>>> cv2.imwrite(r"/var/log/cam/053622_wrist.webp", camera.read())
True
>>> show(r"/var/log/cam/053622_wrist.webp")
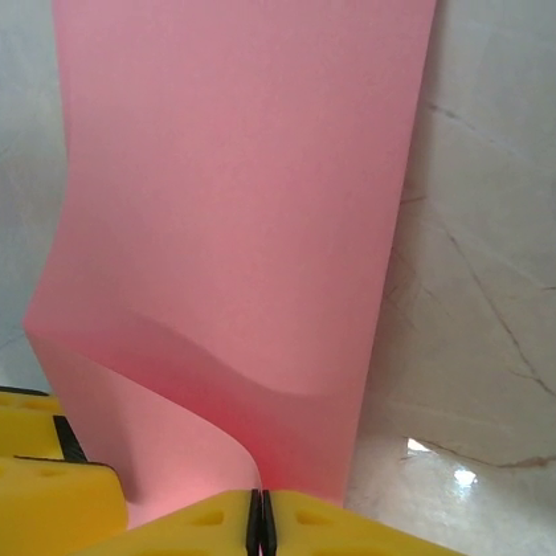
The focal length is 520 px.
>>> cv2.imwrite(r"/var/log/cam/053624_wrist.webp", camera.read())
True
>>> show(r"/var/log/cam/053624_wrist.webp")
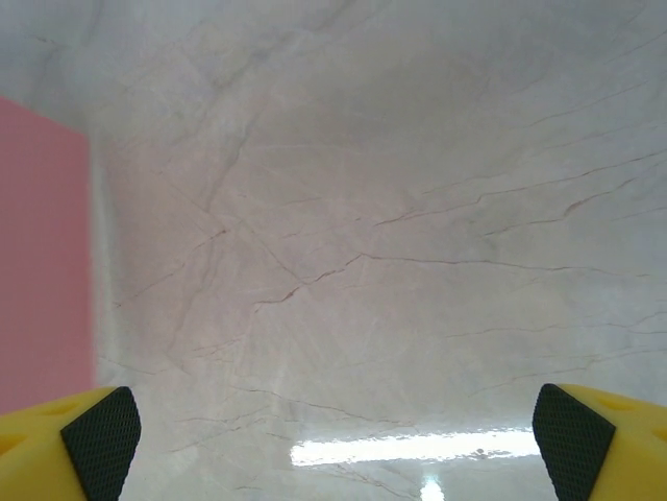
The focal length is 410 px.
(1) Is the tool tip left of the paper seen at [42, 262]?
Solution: No.
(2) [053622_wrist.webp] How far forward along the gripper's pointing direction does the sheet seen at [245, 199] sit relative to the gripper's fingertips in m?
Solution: 0.039 m.
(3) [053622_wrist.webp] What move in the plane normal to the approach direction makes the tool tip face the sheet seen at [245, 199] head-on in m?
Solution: Left 0.003 m; up 0.047 m.
